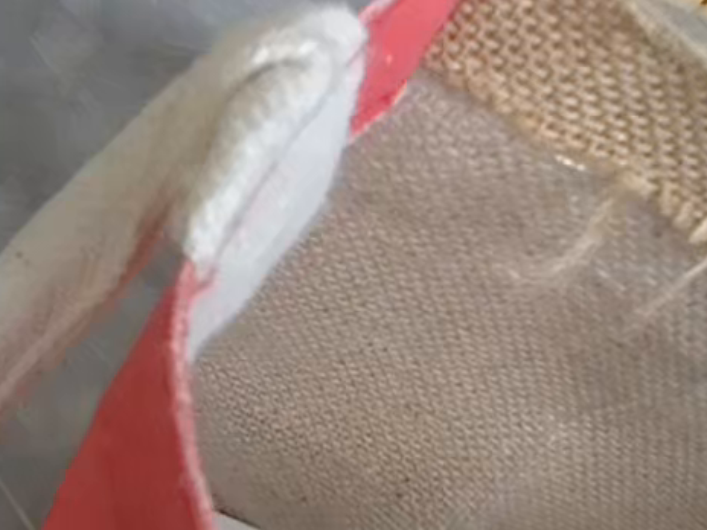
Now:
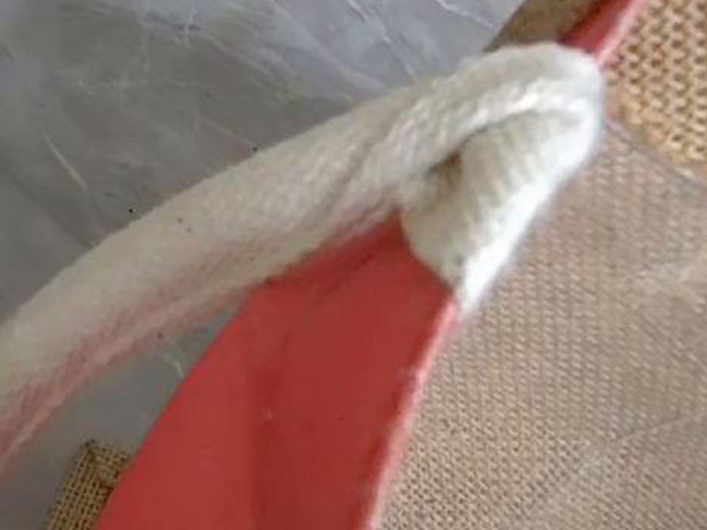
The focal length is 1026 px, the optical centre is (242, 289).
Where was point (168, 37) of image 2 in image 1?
hidden
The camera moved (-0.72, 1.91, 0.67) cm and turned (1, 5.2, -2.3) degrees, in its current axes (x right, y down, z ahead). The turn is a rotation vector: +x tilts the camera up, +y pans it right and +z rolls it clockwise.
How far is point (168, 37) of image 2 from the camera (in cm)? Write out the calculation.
In image 1: hidden, so can't triangulate
Estimated depth ≈ 41.3 cm
